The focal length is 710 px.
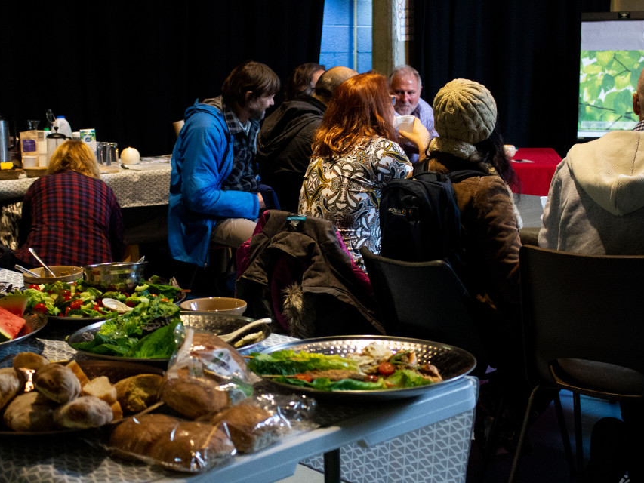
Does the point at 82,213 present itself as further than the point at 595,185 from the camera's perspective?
Yes

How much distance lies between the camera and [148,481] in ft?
2.84

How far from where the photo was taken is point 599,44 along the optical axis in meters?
6.52

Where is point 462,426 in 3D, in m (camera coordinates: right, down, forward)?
(0.31, 0.41, 1.58)

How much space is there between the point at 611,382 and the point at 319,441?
1067 millimetres

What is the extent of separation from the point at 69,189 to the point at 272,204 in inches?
47.8

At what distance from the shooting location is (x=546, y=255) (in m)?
1.67

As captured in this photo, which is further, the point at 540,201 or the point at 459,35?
the point at 459,35

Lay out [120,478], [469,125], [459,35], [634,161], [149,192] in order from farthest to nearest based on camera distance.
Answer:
1. [459,35]
2. [149,192]
3. [469,125]
4. [634,161]
5. [120,478]

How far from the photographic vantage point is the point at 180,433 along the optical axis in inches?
35.6

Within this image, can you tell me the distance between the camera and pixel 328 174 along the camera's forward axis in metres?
2.64

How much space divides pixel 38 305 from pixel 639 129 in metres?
1.65

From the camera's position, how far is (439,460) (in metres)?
1.58

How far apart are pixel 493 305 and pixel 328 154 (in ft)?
3.03

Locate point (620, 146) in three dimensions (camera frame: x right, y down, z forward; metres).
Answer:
(0.81, -0.26, 1.94)

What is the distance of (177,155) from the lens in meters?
3.81

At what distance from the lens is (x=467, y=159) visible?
2260 mm

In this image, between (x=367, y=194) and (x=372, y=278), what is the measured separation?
2.03ft

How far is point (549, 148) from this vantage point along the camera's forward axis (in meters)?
6.70

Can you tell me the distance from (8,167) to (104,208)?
81 centimetres

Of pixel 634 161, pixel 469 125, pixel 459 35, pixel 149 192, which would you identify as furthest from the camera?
pixel 459 35

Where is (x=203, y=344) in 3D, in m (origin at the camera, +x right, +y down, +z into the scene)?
(-0.17, 0.15, 1.05)
